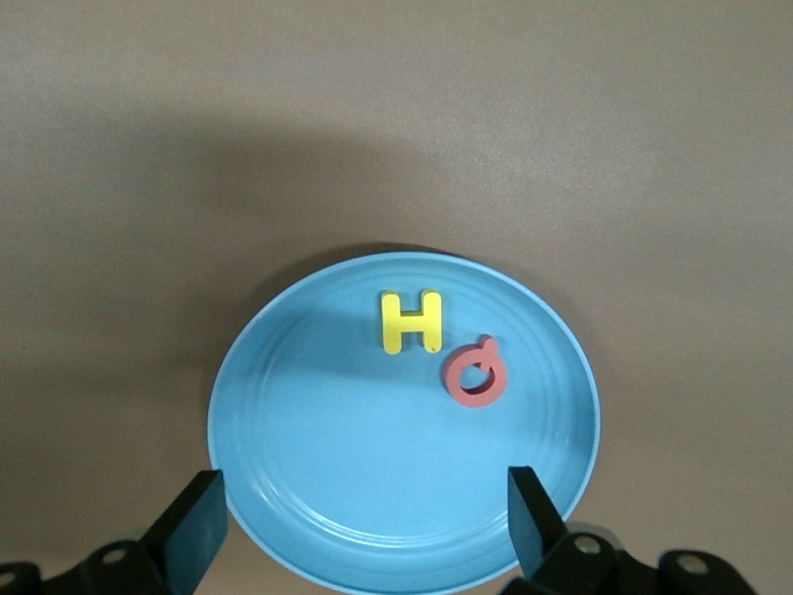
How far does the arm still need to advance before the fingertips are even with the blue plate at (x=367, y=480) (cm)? 9.8 cm from the fingertips.
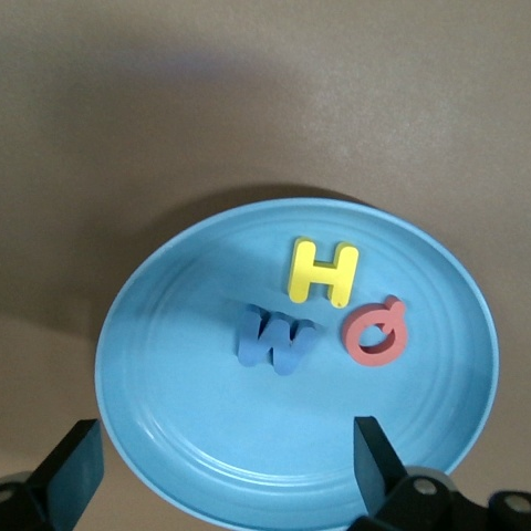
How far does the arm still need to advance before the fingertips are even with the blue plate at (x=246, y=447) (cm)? 7.5 cm from the fingertips.
